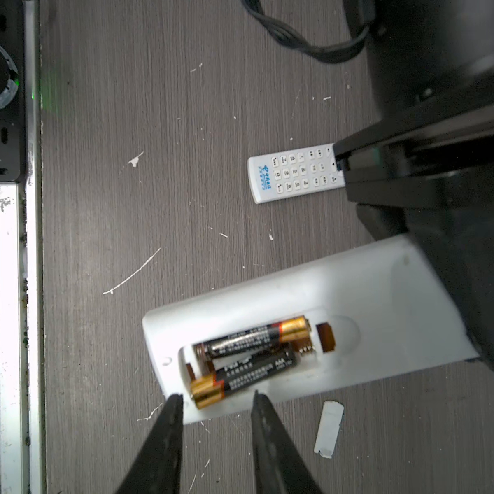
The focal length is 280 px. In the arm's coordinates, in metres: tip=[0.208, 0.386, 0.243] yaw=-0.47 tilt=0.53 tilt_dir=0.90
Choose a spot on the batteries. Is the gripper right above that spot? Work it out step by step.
Batteries: at (251, 370)
Where the gripper would land: (213, 390)
Gap right in the image: about 0.016 m
Gap up in the image: about 0.007 m
Image right, in the arm's axes = (cos(yaw), sin(yaw)) = (cos(-0.47), sin(-0.47)) = (0.892, -0.453)
Image up, in the arm's axes = (-sin(yaw), cos(yaw)) = (0.453, 0.892)
Move = gap right * image right + gap up * image up = 0.016 * (0.892, -0.453) + 0.007 * (0.453, 0.892) = (0.017, -0.001) m
Goal = tip + move = (0.208, 0.386) + (0.017, -0.001) = (0.225, 0.385) m
Distance to move = sqrt(0.017^2 + (-0.001)^2) = 0.017 m
Lined up (within 0.02 m)? 0.017 < 0.02, so yes
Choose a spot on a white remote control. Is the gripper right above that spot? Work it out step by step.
White remote control: at (377, 290)
Where the gripper would land: (213, 390)
Gap right in the image: about 0.059 m
Gap up in the image: about 0.037 m
Image right, in the arm's axes = (cos(yaw), sin(yaw)) = (cos(-0.47), sin(-0.47)) = (0.892, -0.453)
Image up, in the arm's axes = (-sin(yaw), cos(yaw)) = (0.453, 0.892)
Move = gap right * image right + gap up * image up = 0.059 * (0.892, -0.453) + 0.037 * (0.453, 0.892) = (0.069, 0.006) m
Goal = tip + move = (0.208, 0.386) + (0.069, 0.006) = (0.277, 0.392) m
Distance to move = sqrt(0.069^2 + 0.006^2) = 0.069 m
Lined up (within 0.02 m)? 0.069 >= 0.02, so no
